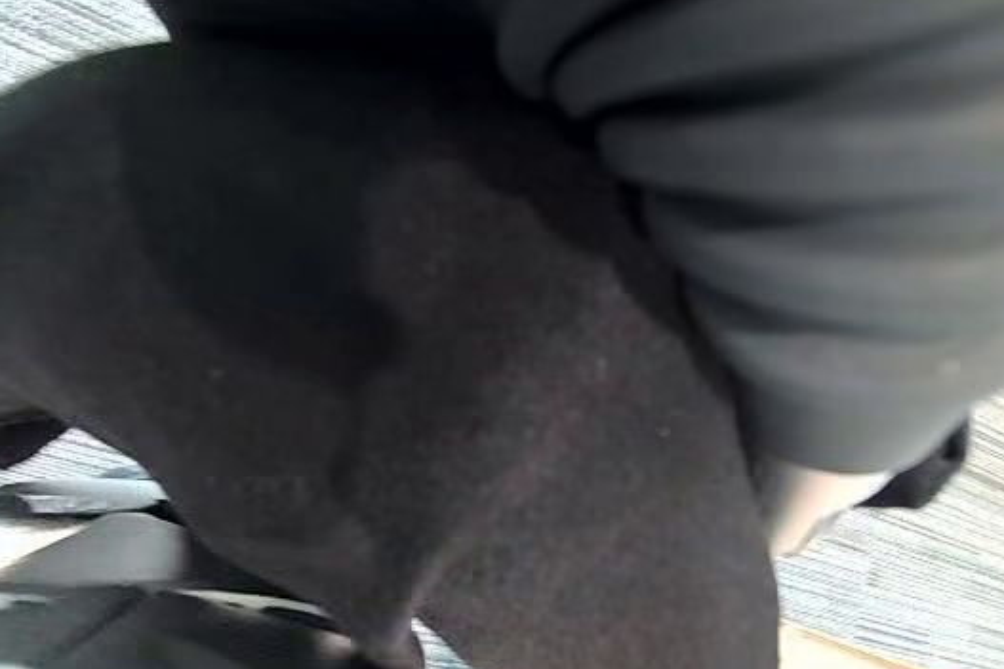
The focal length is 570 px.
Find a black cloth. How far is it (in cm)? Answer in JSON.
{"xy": [340, 288], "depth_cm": 7.7}
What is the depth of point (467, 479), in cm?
7.4
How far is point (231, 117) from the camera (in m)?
0.08
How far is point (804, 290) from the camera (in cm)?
6.2
